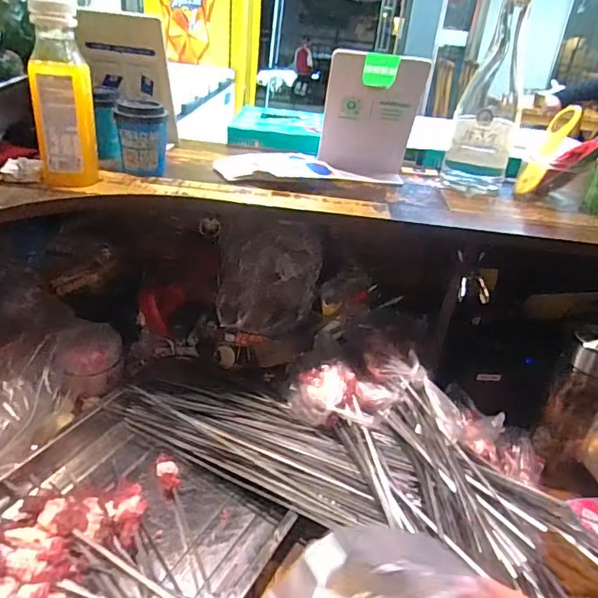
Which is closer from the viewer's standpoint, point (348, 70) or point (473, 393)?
point (348, 70)

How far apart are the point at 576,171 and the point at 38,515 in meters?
0.720

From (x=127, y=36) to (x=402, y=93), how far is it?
0.344 meters

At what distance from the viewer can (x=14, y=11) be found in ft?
1.813

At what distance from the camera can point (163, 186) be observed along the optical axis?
0.571 m

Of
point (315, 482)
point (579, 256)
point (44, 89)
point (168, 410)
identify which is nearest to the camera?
point (44, 89)

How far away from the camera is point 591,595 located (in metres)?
0.518

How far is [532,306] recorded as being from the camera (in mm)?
778

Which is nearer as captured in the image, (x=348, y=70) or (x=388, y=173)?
(x=348, y=70)

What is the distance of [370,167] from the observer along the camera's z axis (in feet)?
2.257

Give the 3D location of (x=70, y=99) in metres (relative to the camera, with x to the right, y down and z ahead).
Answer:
(-0.225, -0.197, 0.503)

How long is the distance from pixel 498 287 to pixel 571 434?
26.6 cm

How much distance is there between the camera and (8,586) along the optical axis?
16.04 inches

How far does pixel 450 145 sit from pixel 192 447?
1.676ft

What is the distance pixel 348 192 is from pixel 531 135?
0.269 metres

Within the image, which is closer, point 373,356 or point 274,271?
point 373,356

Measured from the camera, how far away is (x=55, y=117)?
508 millimetres

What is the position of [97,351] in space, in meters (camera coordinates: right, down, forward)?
(-0.257, 0.067, 0.653)

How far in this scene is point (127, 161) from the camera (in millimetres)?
589

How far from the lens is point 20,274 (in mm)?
686

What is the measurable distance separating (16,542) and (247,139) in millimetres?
588

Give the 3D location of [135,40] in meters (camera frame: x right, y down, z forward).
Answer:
(-0.202, -0.318, 0.629)

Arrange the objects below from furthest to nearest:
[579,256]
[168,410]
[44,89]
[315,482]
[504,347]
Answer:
[504,347], [579,256], [168,410], [315,482], [44,89]
